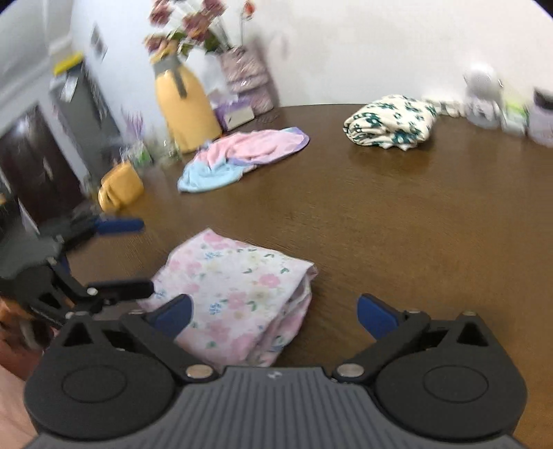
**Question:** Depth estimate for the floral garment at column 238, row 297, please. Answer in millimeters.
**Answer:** around 183 millimeters

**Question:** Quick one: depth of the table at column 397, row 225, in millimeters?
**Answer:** around 256 millimeters

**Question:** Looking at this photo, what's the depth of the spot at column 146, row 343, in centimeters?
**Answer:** around 6.4 centimeters

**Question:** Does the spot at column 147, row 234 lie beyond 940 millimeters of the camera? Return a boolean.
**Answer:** false

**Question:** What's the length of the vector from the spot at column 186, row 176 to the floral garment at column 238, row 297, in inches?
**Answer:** around 15.6 inches

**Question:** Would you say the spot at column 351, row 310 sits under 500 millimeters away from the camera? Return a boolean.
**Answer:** true

